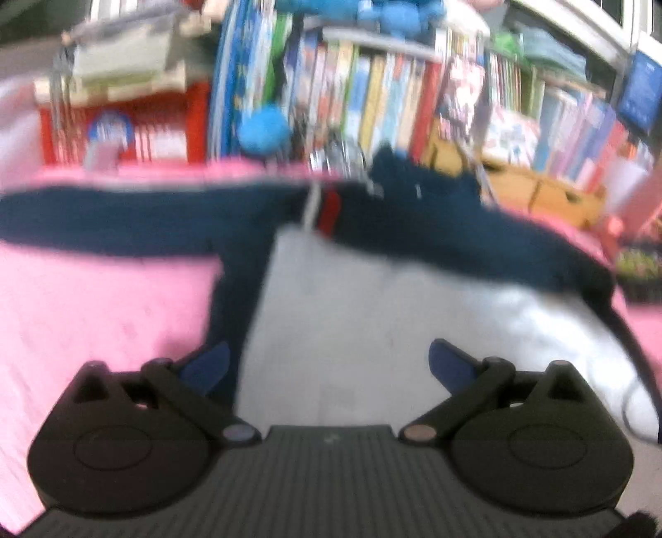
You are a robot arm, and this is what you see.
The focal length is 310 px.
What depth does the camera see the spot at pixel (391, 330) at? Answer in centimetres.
21.3 centimetres
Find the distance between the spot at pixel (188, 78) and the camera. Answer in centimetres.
31.1 centimetres
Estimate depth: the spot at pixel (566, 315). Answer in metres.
0.257 metres
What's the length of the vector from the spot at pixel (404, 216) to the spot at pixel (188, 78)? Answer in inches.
12.6 inches
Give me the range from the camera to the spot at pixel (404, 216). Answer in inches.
12.6 inches
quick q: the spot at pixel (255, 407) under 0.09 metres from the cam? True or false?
false
